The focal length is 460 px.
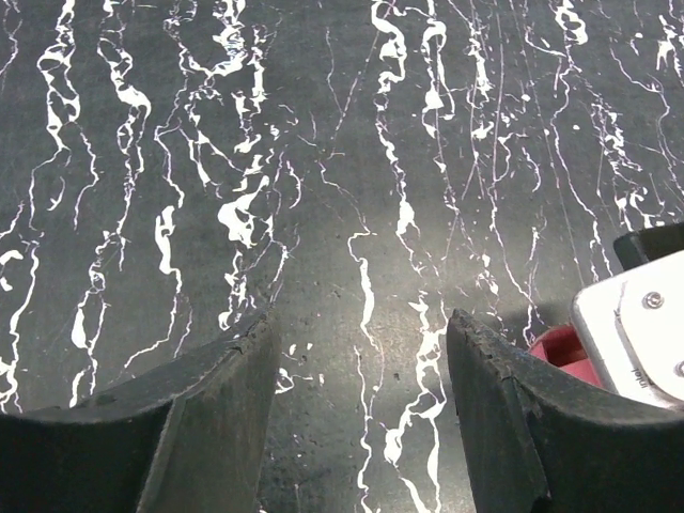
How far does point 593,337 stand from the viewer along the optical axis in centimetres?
13.2

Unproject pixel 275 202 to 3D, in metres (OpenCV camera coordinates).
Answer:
(-0.050, -0.041, 0.354)

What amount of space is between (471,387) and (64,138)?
14.96 inches

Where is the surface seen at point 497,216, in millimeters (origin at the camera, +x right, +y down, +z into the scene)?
(120, -31, 350)

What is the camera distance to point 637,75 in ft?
1.29

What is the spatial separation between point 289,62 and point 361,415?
0.29 m

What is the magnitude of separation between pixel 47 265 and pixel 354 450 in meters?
0.25

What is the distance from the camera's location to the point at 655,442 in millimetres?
43

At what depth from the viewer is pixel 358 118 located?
14.86 inches

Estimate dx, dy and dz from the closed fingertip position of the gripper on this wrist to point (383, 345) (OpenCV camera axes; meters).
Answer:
(0.022, 0.043, 0.170)

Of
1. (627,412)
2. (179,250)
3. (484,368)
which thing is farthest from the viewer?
(179,250)

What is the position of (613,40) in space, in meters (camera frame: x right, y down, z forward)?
(0.248, -0.197, 0.404)

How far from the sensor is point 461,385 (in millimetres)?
125

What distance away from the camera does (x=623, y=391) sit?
0.12 m

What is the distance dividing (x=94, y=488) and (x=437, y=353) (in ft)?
0.92

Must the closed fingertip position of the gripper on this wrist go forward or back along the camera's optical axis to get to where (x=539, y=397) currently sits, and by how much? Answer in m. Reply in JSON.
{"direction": "back", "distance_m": 0.074}

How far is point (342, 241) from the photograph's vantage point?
344 mm

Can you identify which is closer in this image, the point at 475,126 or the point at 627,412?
the point at 627,412

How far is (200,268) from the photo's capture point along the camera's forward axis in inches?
13.30

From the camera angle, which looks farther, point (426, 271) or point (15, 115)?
point (15, 115)

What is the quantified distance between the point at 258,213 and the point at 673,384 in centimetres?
28.6

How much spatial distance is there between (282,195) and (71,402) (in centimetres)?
19.9

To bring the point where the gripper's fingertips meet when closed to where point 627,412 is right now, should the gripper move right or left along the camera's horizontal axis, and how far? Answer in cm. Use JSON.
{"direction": "right", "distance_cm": 3.5}

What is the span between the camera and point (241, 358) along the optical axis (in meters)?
0.10

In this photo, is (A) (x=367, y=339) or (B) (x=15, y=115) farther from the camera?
(B) (x=15, y=115)

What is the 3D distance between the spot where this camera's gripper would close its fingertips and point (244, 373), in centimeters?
5.2

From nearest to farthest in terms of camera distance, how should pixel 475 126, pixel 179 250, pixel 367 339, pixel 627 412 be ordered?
pixel 627 412 < pixel 367 339 < pixel 179 250 < pixel 475 126
